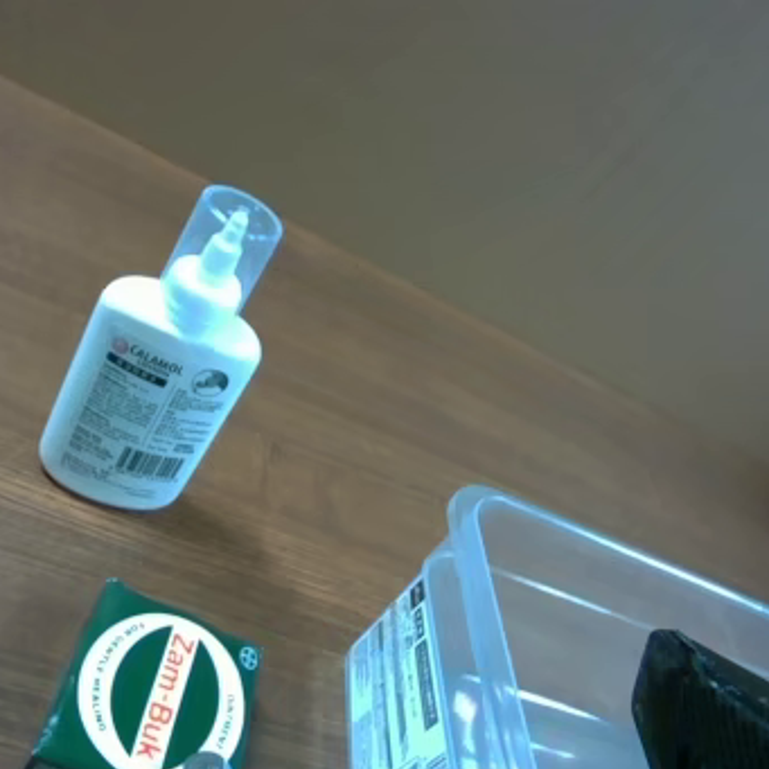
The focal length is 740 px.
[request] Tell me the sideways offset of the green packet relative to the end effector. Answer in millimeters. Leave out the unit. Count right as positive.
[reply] -42
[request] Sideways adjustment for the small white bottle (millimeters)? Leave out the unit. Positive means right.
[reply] -43
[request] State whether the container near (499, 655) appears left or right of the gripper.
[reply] right
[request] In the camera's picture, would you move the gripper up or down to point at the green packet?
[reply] down
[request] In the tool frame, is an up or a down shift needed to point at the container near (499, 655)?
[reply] down
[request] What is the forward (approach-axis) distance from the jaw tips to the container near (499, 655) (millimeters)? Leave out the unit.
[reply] 96
